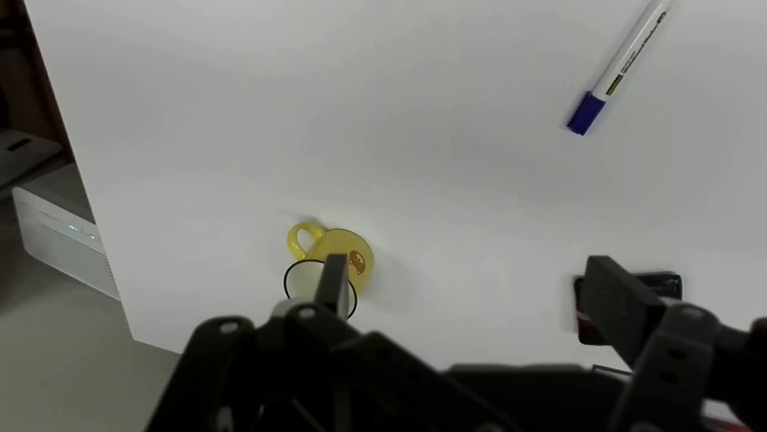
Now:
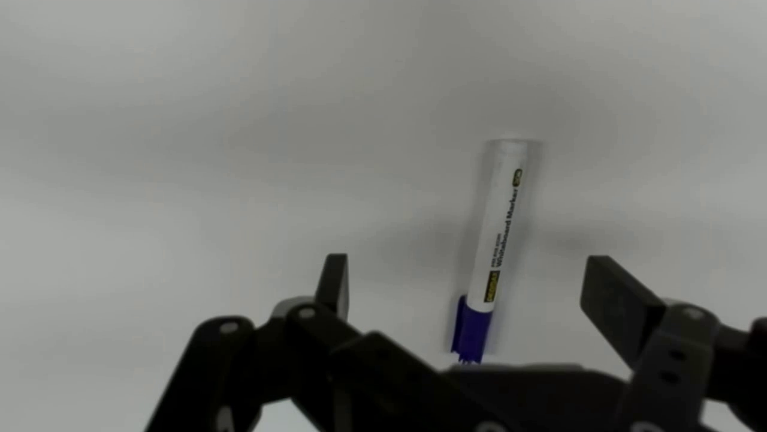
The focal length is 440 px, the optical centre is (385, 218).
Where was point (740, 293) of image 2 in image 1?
[748, 126]
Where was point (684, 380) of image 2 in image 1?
on the gripper
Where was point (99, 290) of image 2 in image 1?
[344, 33]
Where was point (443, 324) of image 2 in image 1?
[568, 108]
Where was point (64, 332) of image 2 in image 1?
[302, 59]
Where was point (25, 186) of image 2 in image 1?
out of view
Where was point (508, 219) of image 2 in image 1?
[643, 44]
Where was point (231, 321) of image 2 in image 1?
on the gripper
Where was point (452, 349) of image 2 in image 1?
[568, 124]
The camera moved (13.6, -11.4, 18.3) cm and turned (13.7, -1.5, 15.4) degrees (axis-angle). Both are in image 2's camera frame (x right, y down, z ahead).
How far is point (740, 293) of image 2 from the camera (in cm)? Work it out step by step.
Same point in image 1: (748, 126)
Lens distortion: small
Corrected for the turn = (748, 126) rotated by (-13.7, 1.5, -15.4) degrees = (727, 139)
Parallax in y = 139 − 293 = -154 px
Pixels from centre = 139 − 218 = -79 px
Depth = (focal length × move down − pixels from centre × move ahead) / parallax = (440 × (-11.4) − (-79) × 18.3) / (-154) = (-5016 − (-1445.7)) / (-154) = -3570.3 / (-154) = 23.2 cm
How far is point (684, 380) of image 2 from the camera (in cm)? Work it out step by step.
Same point in image 1: it moves with the camera, so can't triangulate
Depth ≈ 8.4 cm
